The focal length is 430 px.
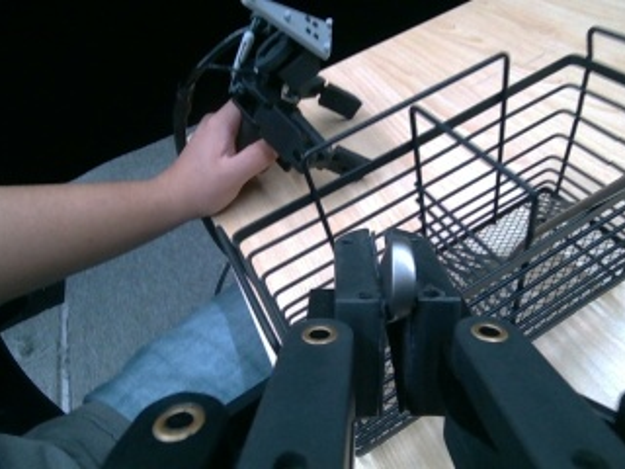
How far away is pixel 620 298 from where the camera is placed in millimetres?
250

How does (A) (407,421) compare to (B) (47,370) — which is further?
(B) (47,370)

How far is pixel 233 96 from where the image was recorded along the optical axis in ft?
1.11

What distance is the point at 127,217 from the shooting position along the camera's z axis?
1.164 feet

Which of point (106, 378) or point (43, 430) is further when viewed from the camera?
point (106, 378)

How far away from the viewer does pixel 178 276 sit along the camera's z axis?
50.14 inches

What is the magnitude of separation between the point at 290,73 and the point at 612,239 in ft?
0.82

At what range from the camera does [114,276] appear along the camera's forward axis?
1.34m

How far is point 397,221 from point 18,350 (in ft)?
4.36

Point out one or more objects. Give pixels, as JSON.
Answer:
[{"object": "black wire basket", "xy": [557, 147]}, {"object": "utensil", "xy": [399, 274]}]

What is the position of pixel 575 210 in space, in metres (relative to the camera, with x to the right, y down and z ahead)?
(0.100, -0.009, 0.154)

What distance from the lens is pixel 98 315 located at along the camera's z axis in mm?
1255

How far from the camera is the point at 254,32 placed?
328mm

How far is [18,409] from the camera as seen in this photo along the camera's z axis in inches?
18.49

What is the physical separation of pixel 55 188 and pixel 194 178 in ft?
0.34

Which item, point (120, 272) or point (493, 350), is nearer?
point (493, 350)

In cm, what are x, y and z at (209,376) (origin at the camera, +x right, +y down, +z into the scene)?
(-8.5, 11.8, 36.1)

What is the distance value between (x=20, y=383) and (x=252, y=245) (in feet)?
1.05
